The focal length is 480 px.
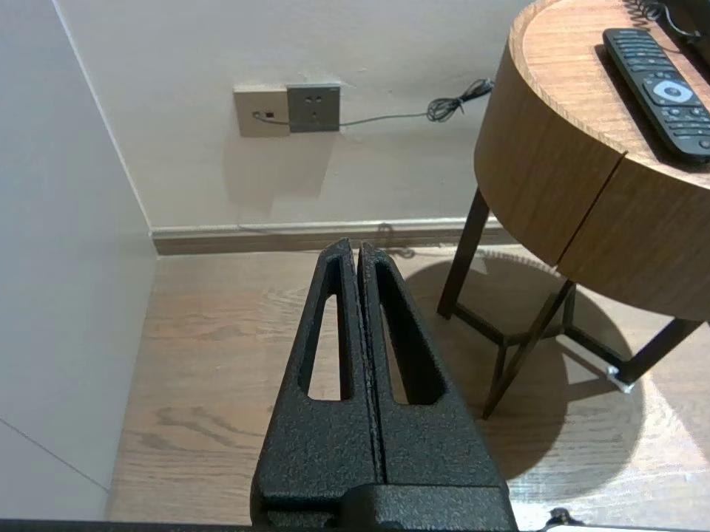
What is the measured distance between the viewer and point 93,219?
2.455 ft

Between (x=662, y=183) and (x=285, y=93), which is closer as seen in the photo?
(x=662, y=183)

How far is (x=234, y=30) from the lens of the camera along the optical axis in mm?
695

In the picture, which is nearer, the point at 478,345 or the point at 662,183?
the point at 662,183

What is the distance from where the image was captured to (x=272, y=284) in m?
1.056

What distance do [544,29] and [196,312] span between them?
31.42 inches

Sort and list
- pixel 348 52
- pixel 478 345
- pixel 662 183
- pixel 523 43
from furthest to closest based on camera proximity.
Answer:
1. pixel 478 345
2. pixel 348 52
3. pixel 523 43
4. pixel 662 183

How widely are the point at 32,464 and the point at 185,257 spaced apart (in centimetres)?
59.5

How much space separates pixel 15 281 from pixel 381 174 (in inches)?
25.67

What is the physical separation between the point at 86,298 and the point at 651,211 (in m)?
0.738

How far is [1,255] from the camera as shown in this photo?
1.688 ft

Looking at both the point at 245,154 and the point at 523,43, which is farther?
the point at 245,154

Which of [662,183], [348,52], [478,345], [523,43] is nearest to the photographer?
[662,183]

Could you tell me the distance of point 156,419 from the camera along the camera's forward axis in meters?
0.859

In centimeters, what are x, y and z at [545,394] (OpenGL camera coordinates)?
(35.1, -24.0, -92.2)

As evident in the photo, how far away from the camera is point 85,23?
2.160ft

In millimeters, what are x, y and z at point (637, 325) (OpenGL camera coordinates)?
(571, -122, -1024)

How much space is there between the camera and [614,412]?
2.967 feet

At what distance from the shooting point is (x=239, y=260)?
1096mm

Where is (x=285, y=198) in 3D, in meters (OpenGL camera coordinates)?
(-0.146, 0.140, -0.998)

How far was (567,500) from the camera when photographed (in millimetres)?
807

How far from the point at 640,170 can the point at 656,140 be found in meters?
0.046

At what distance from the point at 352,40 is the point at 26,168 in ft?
1.588
